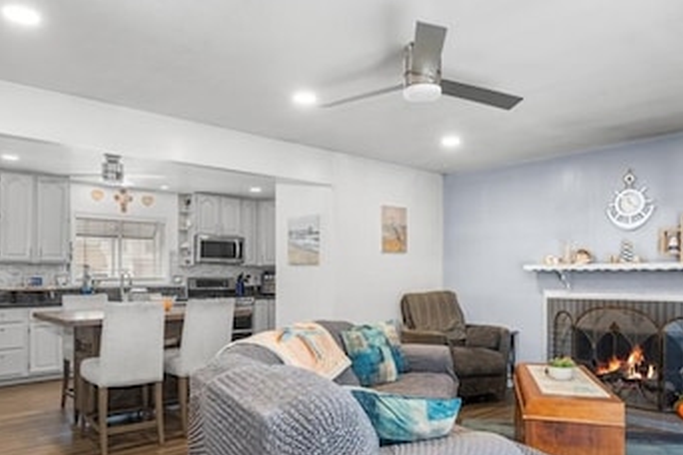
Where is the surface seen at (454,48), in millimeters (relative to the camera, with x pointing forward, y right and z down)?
(2976, 624, -968)

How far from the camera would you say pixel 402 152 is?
540 centimetres

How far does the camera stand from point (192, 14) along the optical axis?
263 cm

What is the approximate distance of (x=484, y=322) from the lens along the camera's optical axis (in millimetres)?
5872

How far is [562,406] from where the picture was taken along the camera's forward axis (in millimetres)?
2559

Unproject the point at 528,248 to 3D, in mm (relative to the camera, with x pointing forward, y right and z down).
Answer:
(5576, 2016, 249)

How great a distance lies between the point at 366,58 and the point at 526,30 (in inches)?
34.1

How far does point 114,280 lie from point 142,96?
3.81 meters

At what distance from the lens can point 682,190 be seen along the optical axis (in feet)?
15.1

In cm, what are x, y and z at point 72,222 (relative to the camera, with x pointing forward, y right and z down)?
(659, -337, -3)

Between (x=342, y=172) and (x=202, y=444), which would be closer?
(x=202, y=444)

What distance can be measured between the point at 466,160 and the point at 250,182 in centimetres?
261

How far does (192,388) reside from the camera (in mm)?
1976

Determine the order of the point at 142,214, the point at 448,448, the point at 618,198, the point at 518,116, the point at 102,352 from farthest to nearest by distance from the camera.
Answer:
the point at 142,214, the point at 618,198, the point at 518,116, the point at 102,352, the point at 448,448

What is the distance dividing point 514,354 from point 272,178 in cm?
318

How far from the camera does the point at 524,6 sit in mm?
2518

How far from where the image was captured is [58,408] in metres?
4.65

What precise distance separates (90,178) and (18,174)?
75 cm

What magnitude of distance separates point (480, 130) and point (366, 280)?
1.95 m

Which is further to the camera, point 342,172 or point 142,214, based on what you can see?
point 142,214

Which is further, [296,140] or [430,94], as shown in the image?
[296,140]

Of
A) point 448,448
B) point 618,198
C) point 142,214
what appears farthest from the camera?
point 142,214

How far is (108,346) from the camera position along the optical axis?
11.6 feet
